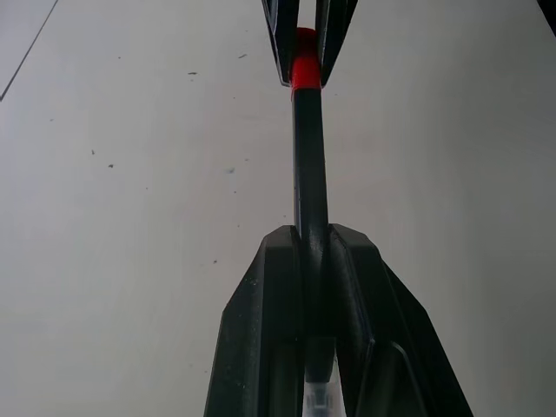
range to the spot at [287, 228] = 4in
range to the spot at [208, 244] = 6in
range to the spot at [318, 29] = 5in
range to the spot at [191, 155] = 8in
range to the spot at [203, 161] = 7in
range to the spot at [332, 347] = 3in
